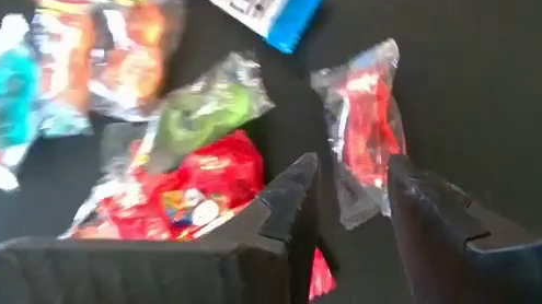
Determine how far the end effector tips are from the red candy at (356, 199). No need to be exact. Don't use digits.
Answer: five centimetres
